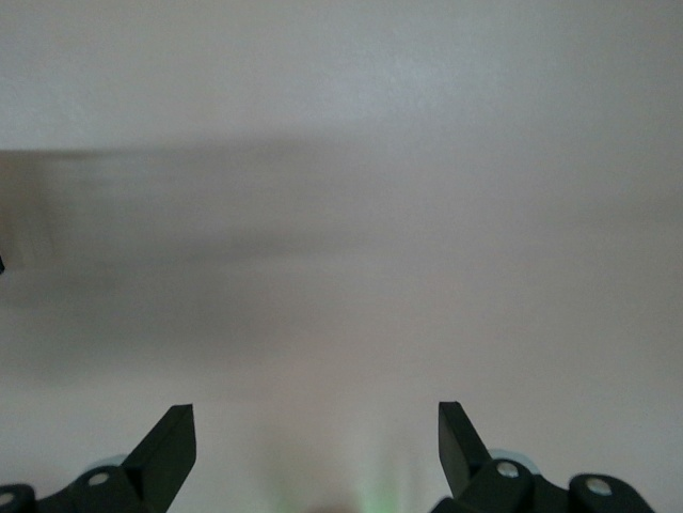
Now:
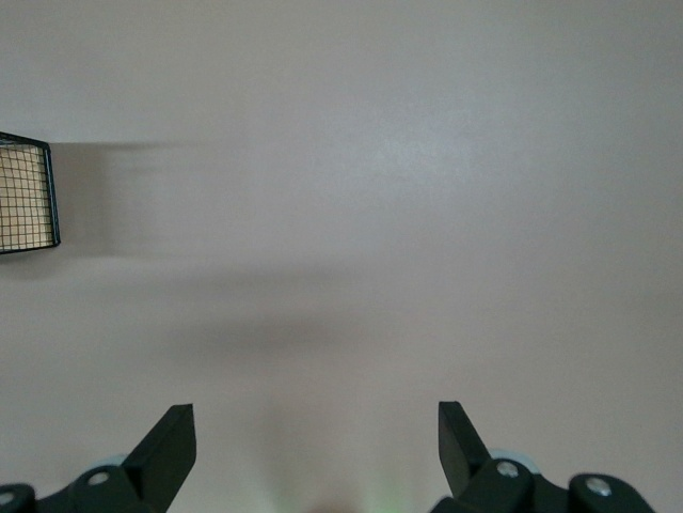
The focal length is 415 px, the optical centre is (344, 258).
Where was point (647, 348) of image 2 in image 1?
[653, 359]
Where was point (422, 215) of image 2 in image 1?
[428, 231]
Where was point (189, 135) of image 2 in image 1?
[146, 140]
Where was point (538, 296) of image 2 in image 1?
[549, 313]
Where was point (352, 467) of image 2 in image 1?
[350, 474]
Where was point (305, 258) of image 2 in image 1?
[296, 280]
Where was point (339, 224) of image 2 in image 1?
[334, 243]
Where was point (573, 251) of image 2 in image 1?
[591, 267]
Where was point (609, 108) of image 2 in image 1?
[655, 105]
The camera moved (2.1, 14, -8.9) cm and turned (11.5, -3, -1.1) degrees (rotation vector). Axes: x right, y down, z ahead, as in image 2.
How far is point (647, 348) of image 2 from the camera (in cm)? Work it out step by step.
In image 1: (653, 359)
Lens distortion: small
Without the rotation = (653, 359) rotated by (-11.5, 3, 1.1) degrees = (711, 467)
Shift in y = 467 - 348 = 119 px
Pixels from centre = 467 - 258 = 209 px
Depth = (focal length * move down - pixels from centre * move ahead) / shift = (415 * 14 - 209 * (-8.9)) / 119 = (5810 - (-1860.1)) / 119 = 7670.1 / 119 = 64.5 cm
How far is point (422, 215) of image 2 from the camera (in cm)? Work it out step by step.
In image 1: (428, 231)
Lens distortion: small
Without the rotation = (428, 231) rotated by (-11.5, 3, 1.1) degrees = (451, 317)
Shift in y = 317 - 215 = 102 px
Pixels from centre = 317 - 258 = 59 px
Depth = (focal length * move down - pixels from centre * move ahead) / shift = (415 * 14 - 59 * (-8.9)) / 102 = (5810 - (-525.1)) / 102 = 6335.1 / 102 = 62.1 cm
